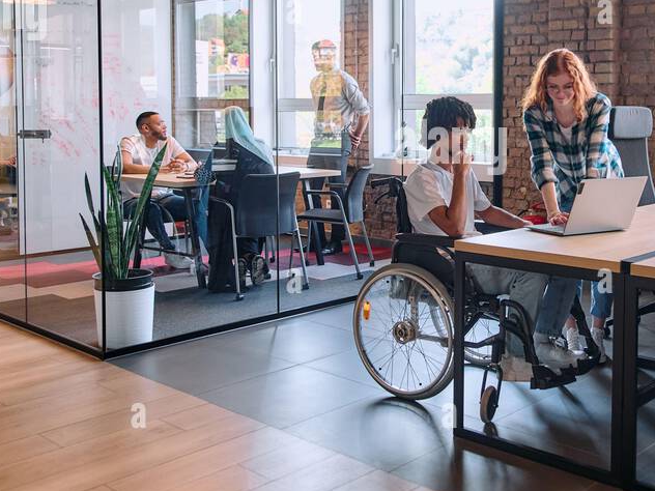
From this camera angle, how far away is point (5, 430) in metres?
3.65

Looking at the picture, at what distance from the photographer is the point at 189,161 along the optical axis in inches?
198

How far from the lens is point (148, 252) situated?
16.4ft

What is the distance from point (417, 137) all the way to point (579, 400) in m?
3.15

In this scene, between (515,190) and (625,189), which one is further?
(515,190)

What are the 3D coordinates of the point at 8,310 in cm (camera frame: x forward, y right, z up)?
(549, -191, -38)

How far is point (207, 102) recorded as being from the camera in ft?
16.4

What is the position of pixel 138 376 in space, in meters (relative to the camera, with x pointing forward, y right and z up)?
(4.32, -0.90, -0.63)

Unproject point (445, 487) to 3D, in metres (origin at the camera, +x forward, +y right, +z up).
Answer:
(2.88, 0.41, -0.82)

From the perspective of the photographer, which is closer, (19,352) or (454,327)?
(454,327)

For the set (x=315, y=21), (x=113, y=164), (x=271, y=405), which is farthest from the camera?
(x=315, y=21)

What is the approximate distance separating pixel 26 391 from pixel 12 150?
5.71 feet

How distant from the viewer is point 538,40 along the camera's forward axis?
622 cm

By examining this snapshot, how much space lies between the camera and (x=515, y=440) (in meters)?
3.22

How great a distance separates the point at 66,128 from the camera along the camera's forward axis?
16.0 feet

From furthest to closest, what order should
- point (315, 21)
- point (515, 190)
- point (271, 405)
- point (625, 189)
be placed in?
point (515, 190), point (315, 21), point (271, 405), point (625, 189)

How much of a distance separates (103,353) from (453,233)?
212cm

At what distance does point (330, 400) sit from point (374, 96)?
9.81ft

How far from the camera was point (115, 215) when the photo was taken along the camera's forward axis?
4.55 m

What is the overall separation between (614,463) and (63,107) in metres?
3.55

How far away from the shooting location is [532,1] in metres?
6.23

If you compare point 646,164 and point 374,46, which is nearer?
point 646,164

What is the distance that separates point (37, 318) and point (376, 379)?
2400 mm
